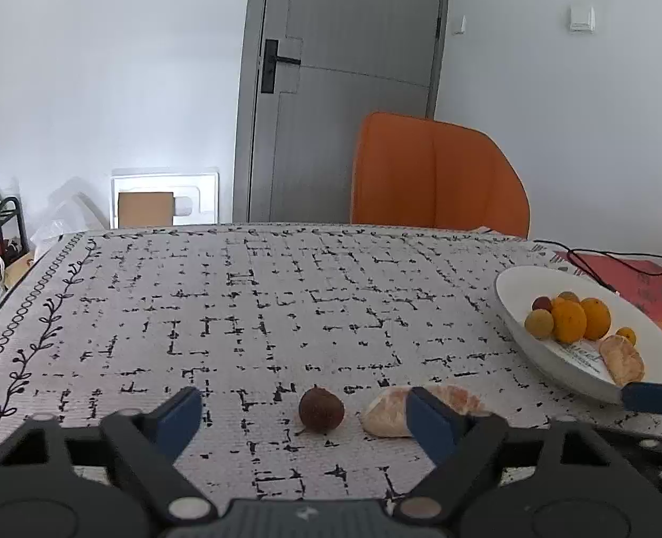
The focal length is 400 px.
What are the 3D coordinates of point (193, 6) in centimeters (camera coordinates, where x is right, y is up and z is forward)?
(-52.4, 106.8, 125.9)

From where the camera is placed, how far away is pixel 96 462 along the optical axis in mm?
75

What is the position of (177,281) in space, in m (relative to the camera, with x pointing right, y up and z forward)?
(-0.135, -0.010, 0.332)

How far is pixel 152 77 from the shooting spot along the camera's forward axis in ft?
4.392

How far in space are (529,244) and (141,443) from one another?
0.620 m

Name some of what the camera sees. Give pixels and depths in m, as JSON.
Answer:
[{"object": "small dark-red round lychee", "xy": [321, 409], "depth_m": 0.201}]

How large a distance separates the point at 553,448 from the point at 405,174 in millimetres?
759

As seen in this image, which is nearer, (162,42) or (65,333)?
(65,333)

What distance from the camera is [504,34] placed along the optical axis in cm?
119.1

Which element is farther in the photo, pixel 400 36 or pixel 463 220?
pixel 400 36

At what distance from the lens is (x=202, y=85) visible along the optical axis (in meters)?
1.418

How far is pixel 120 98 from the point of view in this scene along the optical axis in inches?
52.49

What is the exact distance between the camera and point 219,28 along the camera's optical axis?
1331 millimetres

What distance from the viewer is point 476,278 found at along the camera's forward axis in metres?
0.418

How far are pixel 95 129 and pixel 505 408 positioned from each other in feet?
5.560

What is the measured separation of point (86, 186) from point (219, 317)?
153.9 cm

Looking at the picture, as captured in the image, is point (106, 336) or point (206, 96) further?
point (206, 96)

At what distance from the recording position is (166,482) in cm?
6.1
